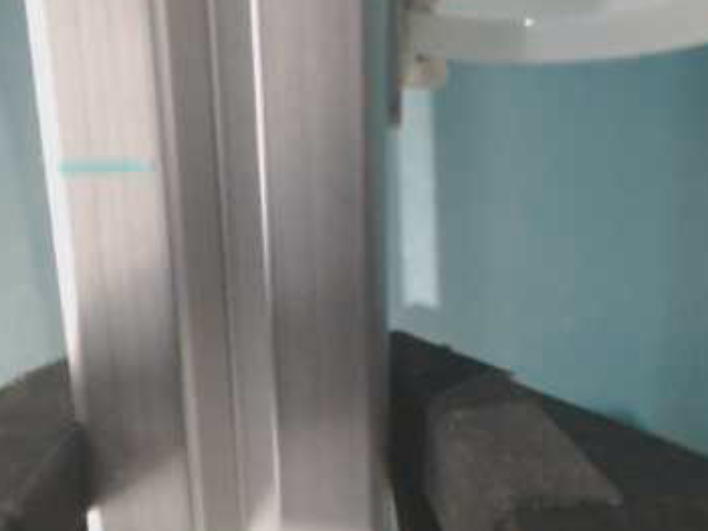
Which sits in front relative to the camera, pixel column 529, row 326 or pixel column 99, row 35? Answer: Pixel column 99, row 35 is closer.
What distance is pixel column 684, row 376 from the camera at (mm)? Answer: 486 mm from the camera.
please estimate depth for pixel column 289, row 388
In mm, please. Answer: Depth: 117 mm.
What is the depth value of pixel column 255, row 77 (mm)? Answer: I'd estimate 111 mm.
